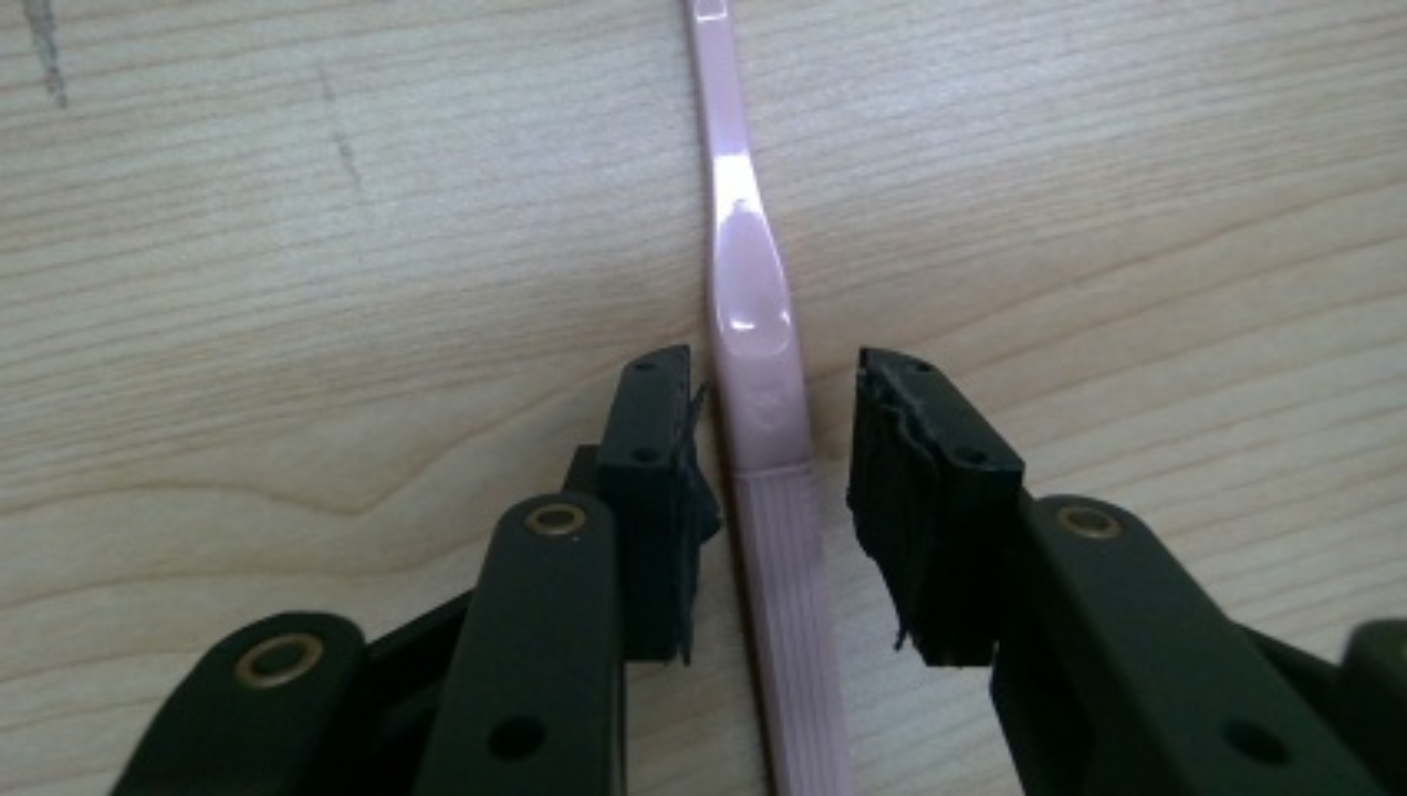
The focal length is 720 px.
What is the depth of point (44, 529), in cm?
10.4
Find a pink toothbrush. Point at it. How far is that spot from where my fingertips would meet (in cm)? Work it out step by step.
Where the fingertips would meet: at (768, 411), depth ≈ 11.2 cm
Pink toothbrush: at (754, 359), depth ≈ 9.3 cm
Forward = object depth - fingertip depth = 9.3 - 11.2 = -1.9 cm
Right of the fingertips ≈ -0.3 cm
Down from the fingertips ≈ -0.7 cm
Total distance = √(forward² + right² + down²) = √((-1.9)² + (-0.3)² + (-0.7)²) = 2.0 cm
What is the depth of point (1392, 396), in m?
0.121
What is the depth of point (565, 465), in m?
0.110
